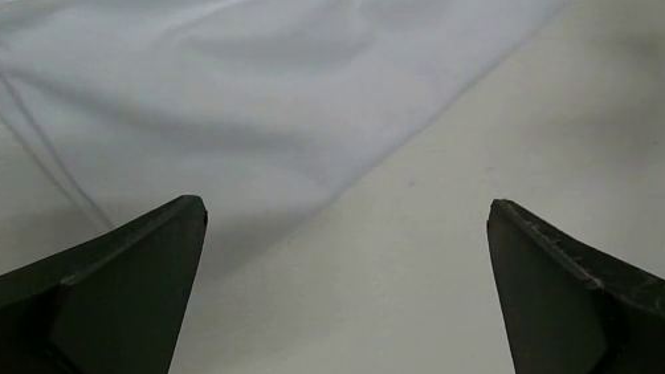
**In this image, how far are the gripper's fingertips from the clothing located at [255, 13]?
A) 5.2 inches
B) 10.4 inches**
A

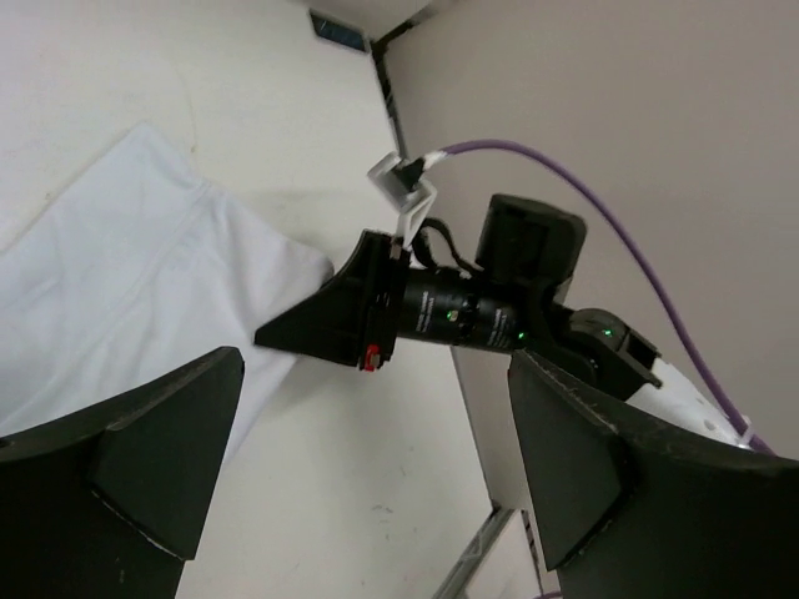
**In this image, how far are the gripper's fingertips from the clothing located at [126, 287]?
A) 10.4 inches
B) 16.7 inches
C) 6.5 inches**
A

